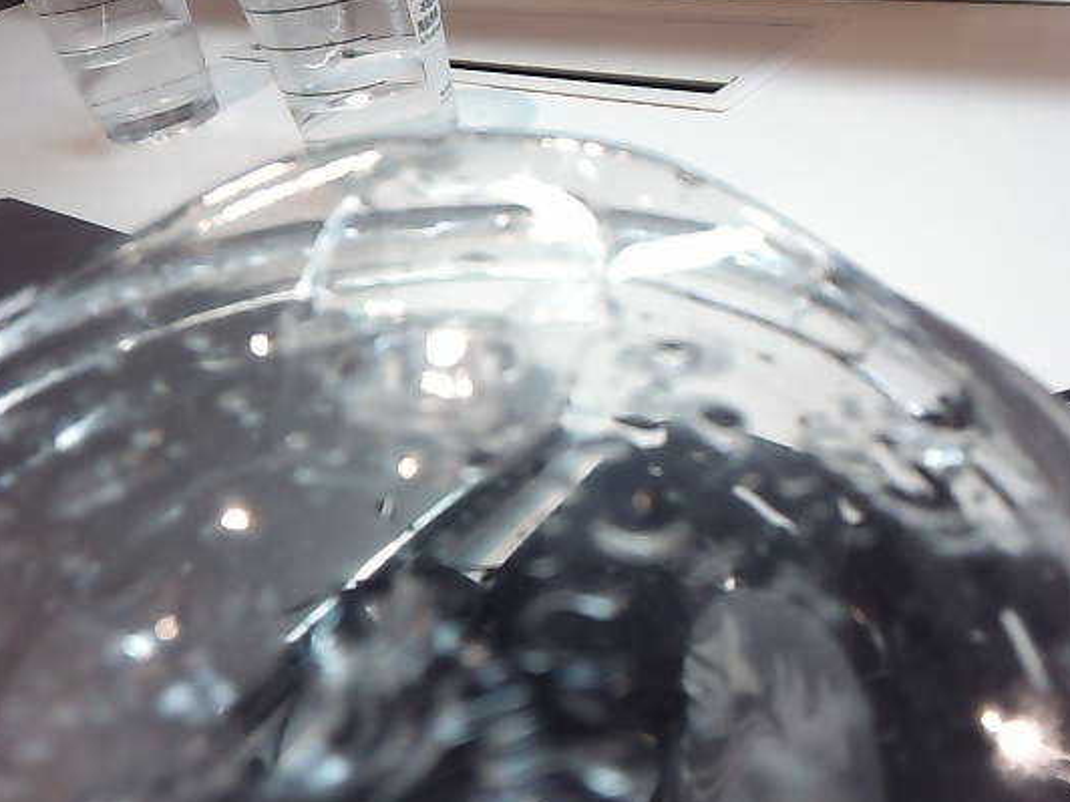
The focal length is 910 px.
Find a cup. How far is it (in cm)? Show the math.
Position in the image: (113, 17)
Edge pixels: (60, 57), (188, 15)
Apparent size = sqrt((188 - 60)^2 + (57 - 15)^2) = 135 px
Real size: about 6.9 cm
Distance from the camera = focal length * real size / apparent size = 910 * 6.9 / 135 = 46.5 cm
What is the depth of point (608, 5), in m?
0.56
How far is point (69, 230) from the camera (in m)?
0.36
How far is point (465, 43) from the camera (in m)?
0.55
